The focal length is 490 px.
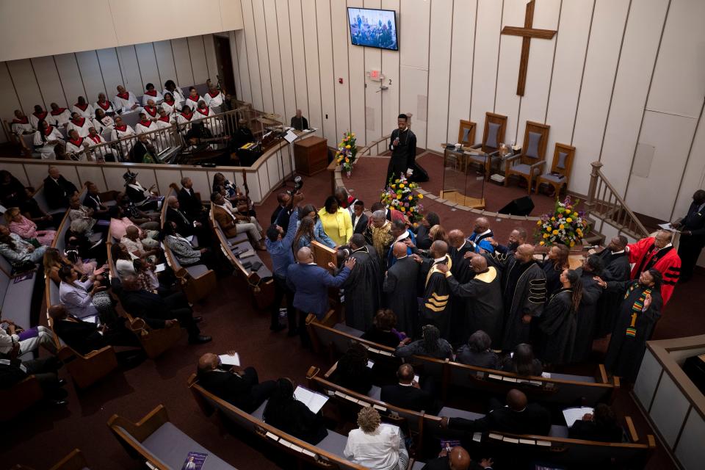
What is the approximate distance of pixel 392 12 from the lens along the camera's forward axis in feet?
35.2

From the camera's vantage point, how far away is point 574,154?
9148mm

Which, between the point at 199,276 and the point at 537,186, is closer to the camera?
the point at 199,276

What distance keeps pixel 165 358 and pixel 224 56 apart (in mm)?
12298

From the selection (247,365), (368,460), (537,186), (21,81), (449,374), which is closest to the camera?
(368,460)

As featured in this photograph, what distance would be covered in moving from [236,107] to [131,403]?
1185cm

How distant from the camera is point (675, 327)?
6.09m

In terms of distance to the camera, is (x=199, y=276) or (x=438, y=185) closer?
(x=199, y=276)

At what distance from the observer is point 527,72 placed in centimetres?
927

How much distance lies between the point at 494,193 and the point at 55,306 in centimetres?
755

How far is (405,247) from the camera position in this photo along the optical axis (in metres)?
5.27

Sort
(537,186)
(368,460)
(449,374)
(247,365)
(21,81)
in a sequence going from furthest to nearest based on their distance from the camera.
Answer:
(21,81) → (537,186) → (247,365) → (449,374) → (368,460)

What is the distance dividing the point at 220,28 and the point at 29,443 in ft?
39.5

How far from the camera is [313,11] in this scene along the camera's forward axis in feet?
41.0

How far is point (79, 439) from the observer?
505cm

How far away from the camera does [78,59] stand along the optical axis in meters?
13.5

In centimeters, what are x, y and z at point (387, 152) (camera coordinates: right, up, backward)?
(85, 200, -1193)

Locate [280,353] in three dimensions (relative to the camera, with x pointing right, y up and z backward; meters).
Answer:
(-0.88, -1.45, -6.02)

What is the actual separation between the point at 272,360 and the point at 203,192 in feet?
17.0

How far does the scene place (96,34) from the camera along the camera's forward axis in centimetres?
1163

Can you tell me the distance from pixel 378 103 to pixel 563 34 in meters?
4.71

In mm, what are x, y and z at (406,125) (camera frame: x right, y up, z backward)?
(975, 1969, -8883)

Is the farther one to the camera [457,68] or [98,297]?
[457,68]
